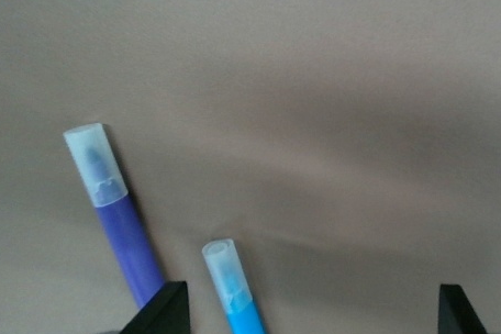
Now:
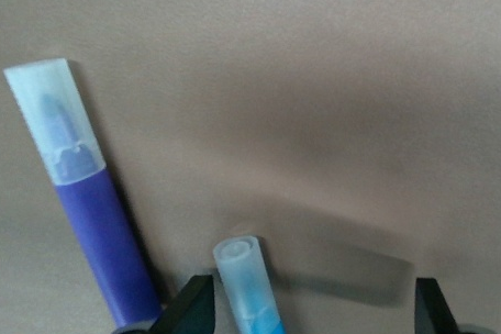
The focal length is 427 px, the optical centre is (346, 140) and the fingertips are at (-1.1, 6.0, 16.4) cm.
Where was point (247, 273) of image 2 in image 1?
[225, 264]
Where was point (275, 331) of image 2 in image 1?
[248, 305]
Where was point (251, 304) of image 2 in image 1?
[229, 287]
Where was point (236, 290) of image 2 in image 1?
[218, 276]
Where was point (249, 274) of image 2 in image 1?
[227, 265]
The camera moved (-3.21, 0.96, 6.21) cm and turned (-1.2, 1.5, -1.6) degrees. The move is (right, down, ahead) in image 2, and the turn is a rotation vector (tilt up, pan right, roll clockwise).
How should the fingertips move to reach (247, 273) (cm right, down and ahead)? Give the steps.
In image 1: (225, 264)
Lens distortion: small
With the camera's turn undone = (225, 264) rotated by (1.2, -1.5, 1.6) degrees = (210, 252)
Shift in x = 210 - 247 = -37 px
Pixels from centre = 210 - 346 = -136 px
Depth = (focal length * move right - pixels from centre * move ahead) / shift = (427 * (-3.21) - (-136) * 6.21) / (-37) = (-1370.67 - (-844.56)) / (-37) = -526.11 / (-37) = 14.2 cm
Right of the camera = (x - centre x) * depth / focal length = (247 - 346) * 14.2 / 427 = -3.3 cm
Down from the camera = (y - centre y) * depth / focal length = (273 - 140) * 14.2 / 427 = 4.4 cm
From the fingertips = (right, down, depth) - fingertips = (-3.3, 4.4, 14.2) - (-1.1, 6.0, 16.4) = (-2.2, -1.6, -2.2) cm
Would closing now pinch that exact spot? maybe
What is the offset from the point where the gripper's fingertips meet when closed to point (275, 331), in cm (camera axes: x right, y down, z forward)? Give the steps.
In image 1: (248, 305)
Lens distortion: small
With the camera's turn undone = (248, 305) rotated by (1.2, -1.5, 1.6) degrees = (233, 293)
Shift in x = 233 - 275 = -42 px
Pixels from centre = 233 - 346 = -113 px
Depth = (focal length * move right - pixels from centre * move ahead) / shift = (427 * (-3.21) - (-113) * 6.21) / (-42) = (-1370.67 - (-701.73)) / (-42) = -668.94 / (-42) = 15.9 cm
Right of the camera = (x - centre x) * depth / focal length = (275 - 346) * 15.9 / 427 = -2.6 cm
Down from the camera = (y - centre y) * depth / focal length = (331 - 140) * 15.9 / 427 = 7.1 cm
From the fingertips = (right, down, depth) - fingertips = (-2.6, 7.1, 15.9) - (-1.1, 6.0, 16.4) = (-1.5, 1.1, -0.5) cm
Would closing now pinch that exact spot? maybe
